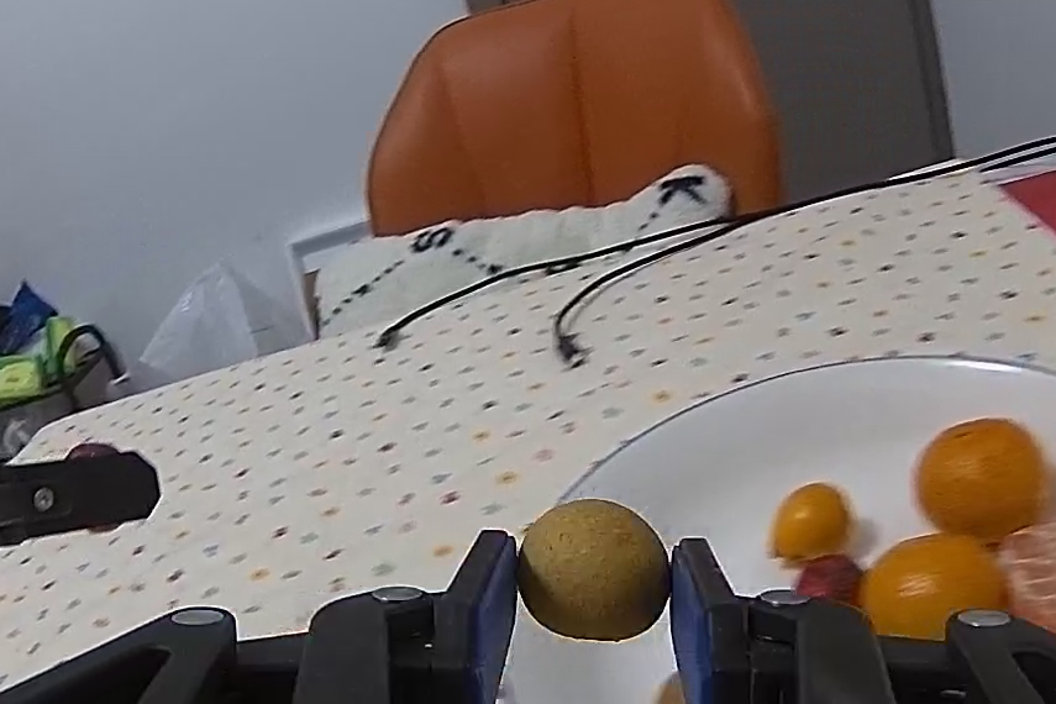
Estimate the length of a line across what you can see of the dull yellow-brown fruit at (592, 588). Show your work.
Actual size ≈ 2.1 cm
Edges: (592, 499), (592, 639)
Apparent size = 639 - 499 = 140 px
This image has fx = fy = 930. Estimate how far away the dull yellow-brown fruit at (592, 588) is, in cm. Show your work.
Distance = focal length × actual size / apparent size = 930 × 2.1 / 140 = 13.9 cm
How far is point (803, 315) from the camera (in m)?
0.460
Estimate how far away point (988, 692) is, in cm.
7.4
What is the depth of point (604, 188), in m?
1.005
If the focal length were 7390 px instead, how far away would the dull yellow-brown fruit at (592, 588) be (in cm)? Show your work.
Distance = focal length × actual size / apparent size = 7390 × 2.1 / 140 = 110.8 cm
